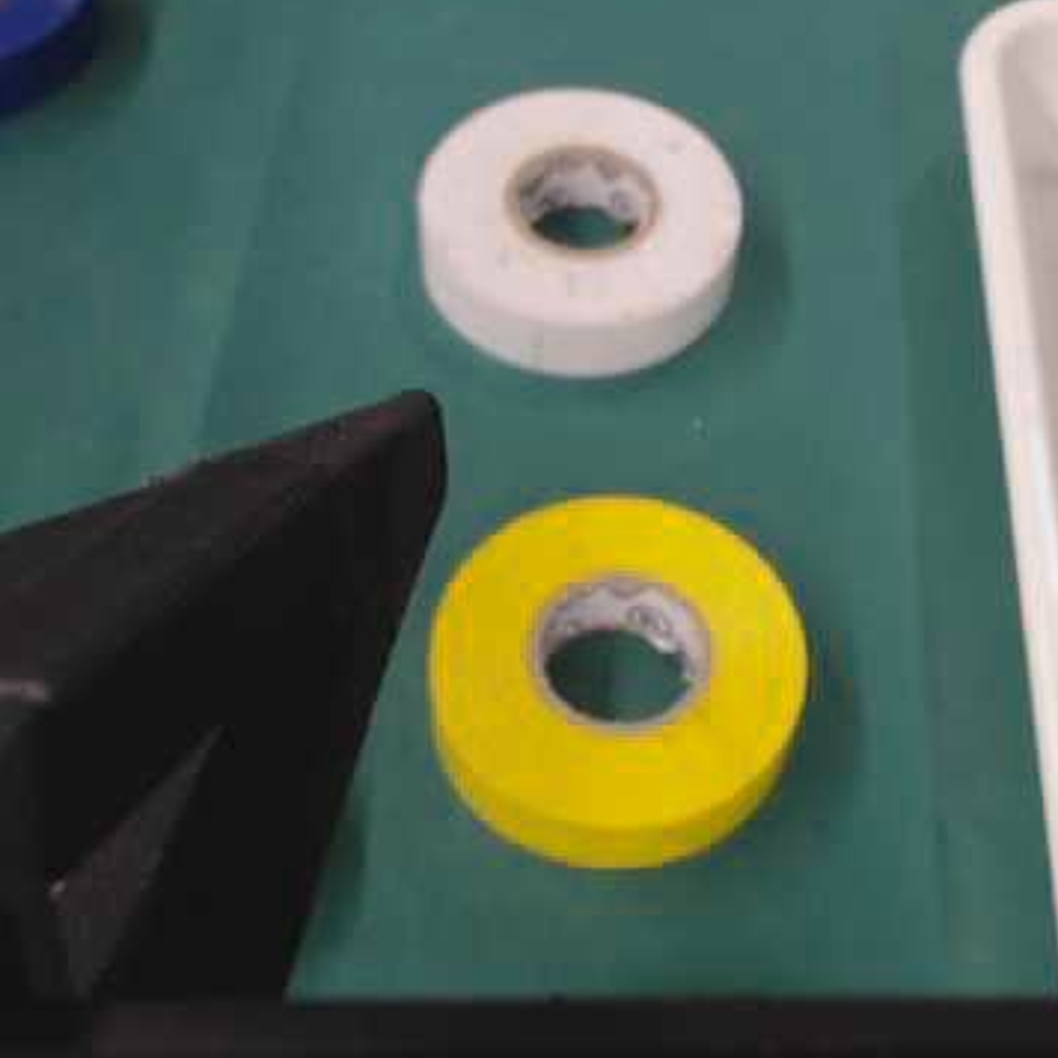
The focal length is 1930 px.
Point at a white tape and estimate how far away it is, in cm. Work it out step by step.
Position in the image: (578, 313)
Endpoints: (420, 233), (741, 233)
Span in the image = 741 − 420 = 321 px
Actual span ≈ 7.2 cm
Depth = focal length × actual span / span in the image = 1930 × 7.2 / 321 = 43.3 cm
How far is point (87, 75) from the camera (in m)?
0.467
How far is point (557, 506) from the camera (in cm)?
38.7
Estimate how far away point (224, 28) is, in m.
0.484
